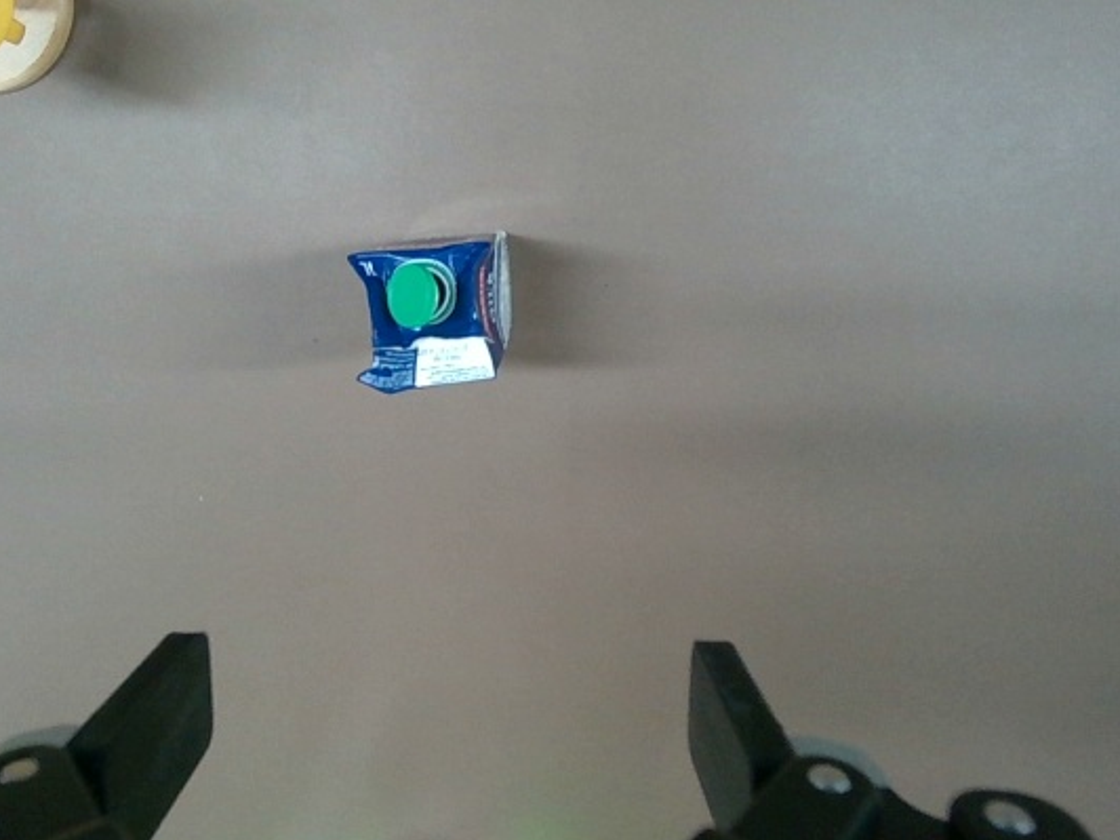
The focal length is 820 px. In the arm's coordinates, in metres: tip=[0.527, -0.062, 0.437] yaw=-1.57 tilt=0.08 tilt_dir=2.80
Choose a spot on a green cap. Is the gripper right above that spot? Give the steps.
Green cap: pixel (420, 289)
Going straight down, the gripper lands at: (506, 362)
Gap right in the picture ≈ -0.035 m
Gap up in the picture ≈ 0.066 m
Picture right, in the arm's axes = (cos(yaw), sin(yaw)) = (cos(-1.57), sin(-1.57)) = (0.001, -1.000)
Picture up, in the arm's axes = (-sin(yaw), cos(yaw)) = (1.000, 0.001)
Move = gap right × picture right + gap up × picture up = -0.035 × (0.001, -1.000) + 0.066 × (1.000, 0.001) = (0.066, 0.035) m
New position = tip + move = (0.527, -0.062) + (0.066, 0.035) = (0.593, -0.027) m
Distance to move = √(0.066² + 0.035²) = 0.075 m
Lined up (within 0.02 m)? 0.075 ≥ 0.02, so no
